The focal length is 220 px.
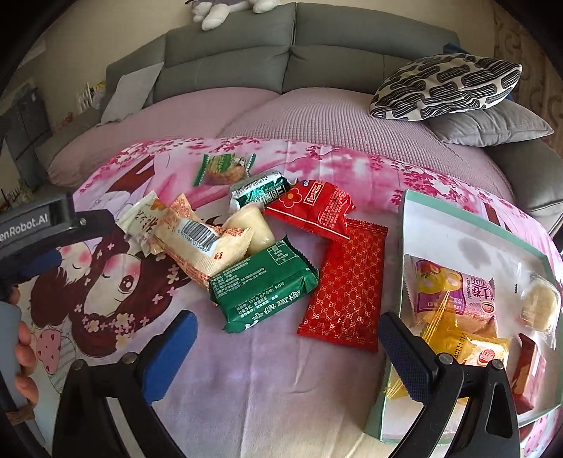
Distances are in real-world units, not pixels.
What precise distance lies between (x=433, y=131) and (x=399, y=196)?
1.008ft

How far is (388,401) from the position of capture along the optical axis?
0.364 ft

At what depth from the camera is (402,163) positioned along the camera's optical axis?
0.291 m

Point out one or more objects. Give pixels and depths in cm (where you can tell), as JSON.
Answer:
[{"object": "cream wall", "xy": [106, 35]}, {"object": "grey cushion", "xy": [493, 127]}, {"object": "grey sofa", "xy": [292, 53]}, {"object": "mauve textured cover", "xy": [317, 116], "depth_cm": 39.8}, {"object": "black-and-white patterned cushion", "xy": [447, 85]}]

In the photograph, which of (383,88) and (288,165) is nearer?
(288,165)

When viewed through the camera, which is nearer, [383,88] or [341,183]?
[341,183]

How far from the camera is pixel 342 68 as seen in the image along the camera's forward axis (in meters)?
0.611

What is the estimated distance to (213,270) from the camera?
0.158m

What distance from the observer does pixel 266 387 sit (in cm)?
12.7

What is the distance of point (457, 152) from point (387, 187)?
0.293 meters

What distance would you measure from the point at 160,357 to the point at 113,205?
0.282 metres

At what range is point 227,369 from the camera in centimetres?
13.5

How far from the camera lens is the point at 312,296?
0.527 ft

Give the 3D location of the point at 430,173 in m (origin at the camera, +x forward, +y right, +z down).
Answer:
(0.275, 0.232, -0.120)

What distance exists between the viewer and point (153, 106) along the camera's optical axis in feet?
2.326

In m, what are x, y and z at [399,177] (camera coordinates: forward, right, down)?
(0.266, 0.163, -0.102)

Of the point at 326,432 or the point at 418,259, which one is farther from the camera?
the point at 418,259

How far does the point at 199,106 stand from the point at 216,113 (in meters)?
0.139
